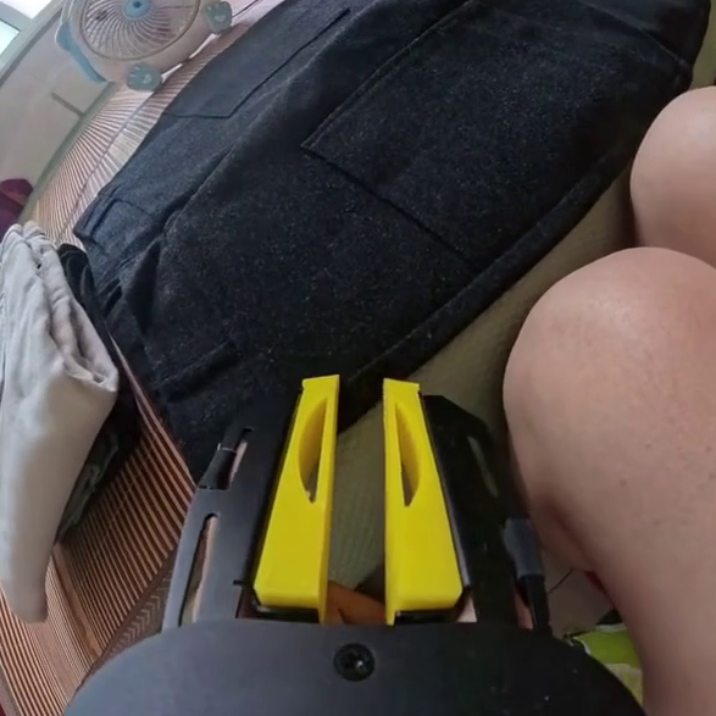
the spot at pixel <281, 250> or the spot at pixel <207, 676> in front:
The spot at pixel <207, 676>
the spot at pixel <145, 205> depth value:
30.9 centimetres
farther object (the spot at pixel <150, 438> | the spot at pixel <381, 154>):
The spot at pixel <150, 438>
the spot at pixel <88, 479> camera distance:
23.3 centimetres
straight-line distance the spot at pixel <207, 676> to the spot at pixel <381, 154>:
27.1 centimetres
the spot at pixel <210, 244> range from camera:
24.5 centimetres
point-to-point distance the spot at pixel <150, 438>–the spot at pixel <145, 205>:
24.0 centimetres
